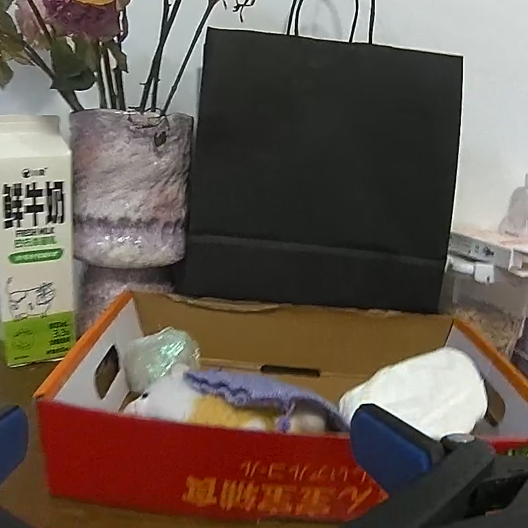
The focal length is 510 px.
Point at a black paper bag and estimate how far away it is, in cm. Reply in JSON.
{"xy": [322, 171], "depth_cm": 45.3}
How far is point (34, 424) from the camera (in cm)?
37.1
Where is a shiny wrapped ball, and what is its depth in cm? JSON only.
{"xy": [163, 358], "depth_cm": 38.7}
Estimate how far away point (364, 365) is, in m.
0.48
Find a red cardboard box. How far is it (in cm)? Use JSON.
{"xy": [213, 476], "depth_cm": 26.8}
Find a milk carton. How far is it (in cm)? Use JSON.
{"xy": [30, 246], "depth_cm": 44.3}
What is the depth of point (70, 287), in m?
0.47
